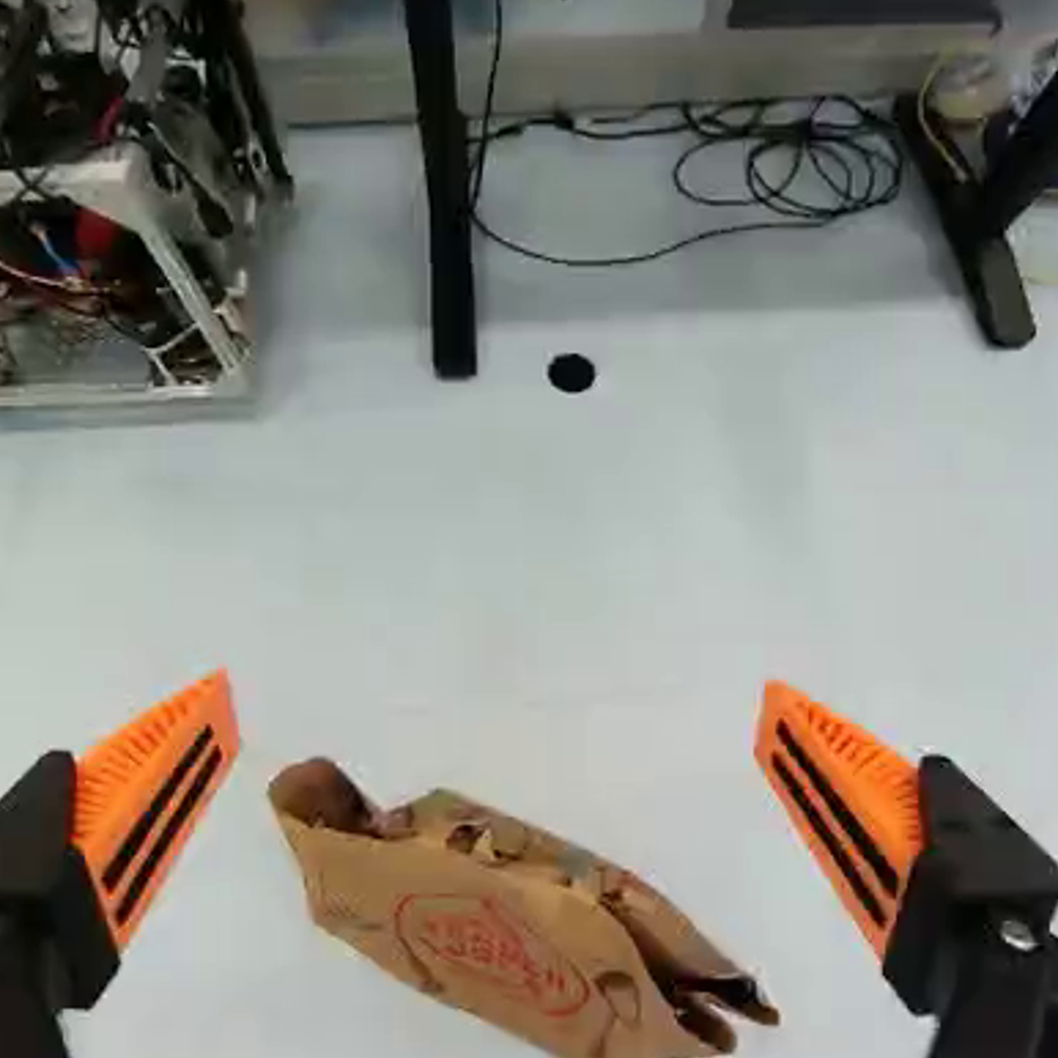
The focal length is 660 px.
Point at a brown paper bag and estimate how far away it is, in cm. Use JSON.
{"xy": [470, 903], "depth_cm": 52.7}
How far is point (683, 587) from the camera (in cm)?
88.0
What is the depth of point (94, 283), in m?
0.829
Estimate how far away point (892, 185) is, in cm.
116.7
